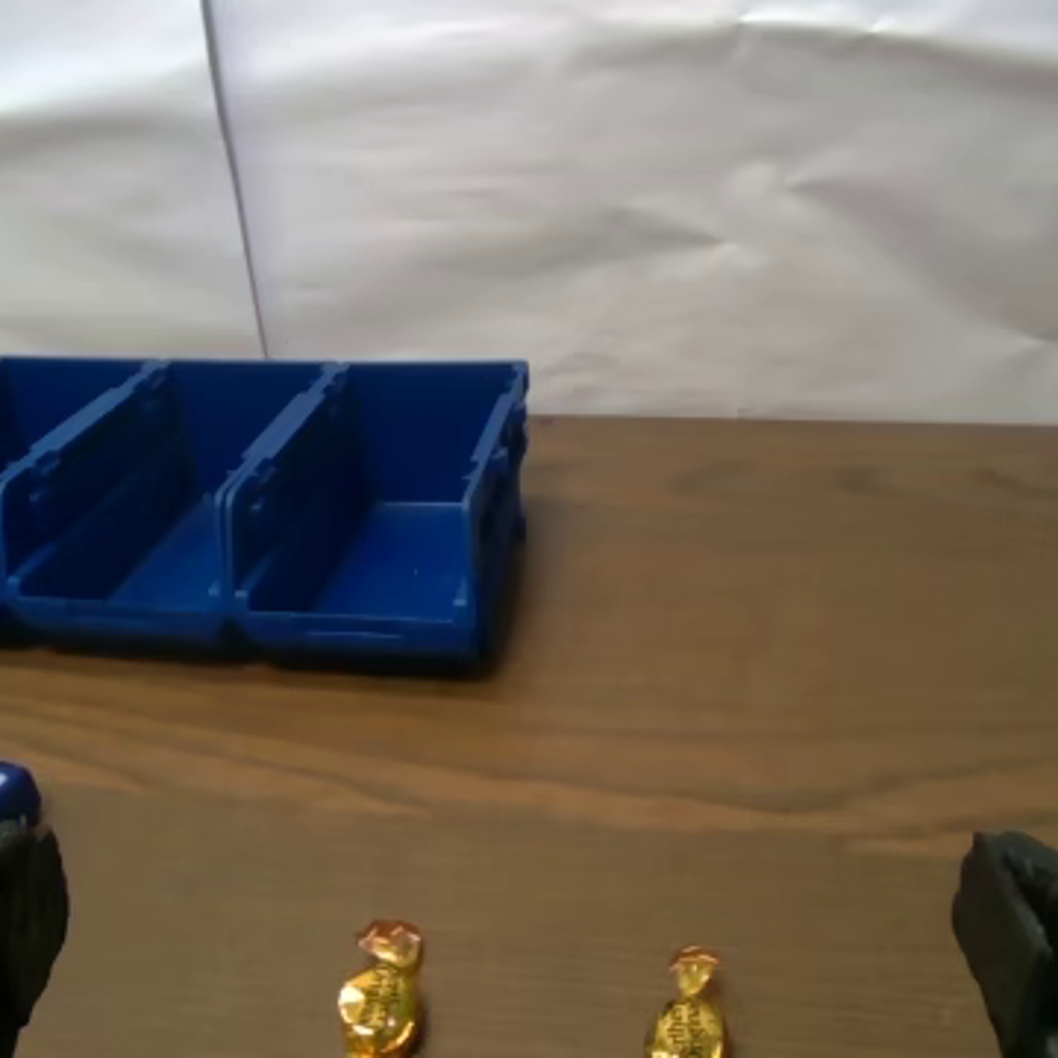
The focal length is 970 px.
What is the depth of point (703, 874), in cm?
30.3
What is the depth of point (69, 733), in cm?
37.5
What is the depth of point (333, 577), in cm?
45.6
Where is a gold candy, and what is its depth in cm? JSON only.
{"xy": [380, 1000], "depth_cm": 26.0}
